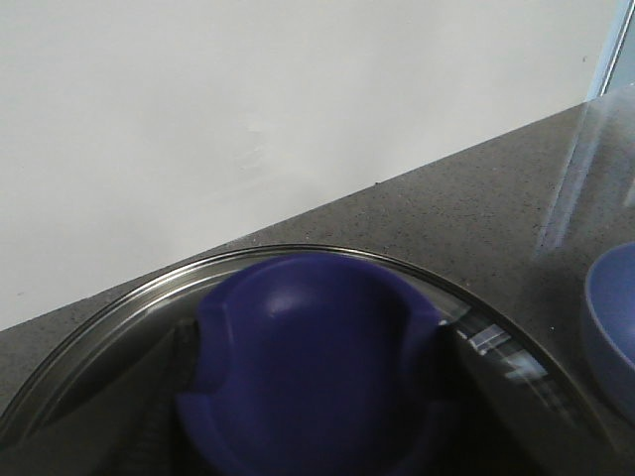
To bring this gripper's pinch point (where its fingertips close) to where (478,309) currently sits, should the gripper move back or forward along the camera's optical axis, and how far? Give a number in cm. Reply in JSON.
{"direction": "forward", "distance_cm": 6.3}

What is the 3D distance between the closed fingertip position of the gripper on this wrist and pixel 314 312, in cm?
1.2

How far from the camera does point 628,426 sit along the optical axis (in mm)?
301

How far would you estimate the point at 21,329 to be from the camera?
1.178ft

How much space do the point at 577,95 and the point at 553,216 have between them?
0.27 metres

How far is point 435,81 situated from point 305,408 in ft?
1.42

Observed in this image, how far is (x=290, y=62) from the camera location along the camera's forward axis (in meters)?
0.38

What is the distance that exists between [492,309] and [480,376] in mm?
97

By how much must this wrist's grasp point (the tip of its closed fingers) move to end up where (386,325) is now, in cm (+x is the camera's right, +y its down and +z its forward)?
(1.7, -0.7, 0.2)

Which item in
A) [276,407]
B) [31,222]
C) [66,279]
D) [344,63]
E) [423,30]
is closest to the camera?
[276,407]

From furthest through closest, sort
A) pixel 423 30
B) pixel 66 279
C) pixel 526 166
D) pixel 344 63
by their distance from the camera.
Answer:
pixel 526 166
pixel 423 30
pixel 344 63
pixel 66 279

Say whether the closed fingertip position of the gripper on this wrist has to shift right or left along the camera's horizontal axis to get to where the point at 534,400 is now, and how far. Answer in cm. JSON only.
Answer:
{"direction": "right", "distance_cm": 3.7}

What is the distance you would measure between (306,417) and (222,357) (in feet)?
0.07

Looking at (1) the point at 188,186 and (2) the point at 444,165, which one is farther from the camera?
(2) the point at 444,165

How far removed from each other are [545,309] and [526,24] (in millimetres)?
312

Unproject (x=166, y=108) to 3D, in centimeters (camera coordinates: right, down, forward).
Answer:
(-10.7, -7.7, 34.6)

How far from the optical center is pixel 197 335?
10.3cm

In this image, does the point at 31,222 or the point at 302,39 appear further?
the point at 302,39

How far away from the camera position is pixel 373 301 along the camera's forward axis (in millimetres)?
122

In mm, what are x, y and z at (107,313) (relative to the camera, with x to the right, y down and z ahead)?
(-75, 34, 176)

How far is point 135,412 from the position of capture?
0.07m

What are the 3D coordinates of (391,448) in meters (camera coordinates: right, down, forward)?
(0.015, 0.047, 0.101)

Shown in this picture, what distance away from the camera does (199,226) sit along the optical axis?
412mm

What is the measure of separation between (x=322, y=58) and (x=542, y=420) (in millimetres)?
362

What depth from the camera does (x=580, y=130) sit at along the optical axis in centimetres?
59.3

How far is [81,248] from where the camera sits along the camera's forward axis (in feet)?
1.19

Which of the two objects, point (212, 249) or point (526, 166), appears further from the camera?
point (526, 166)
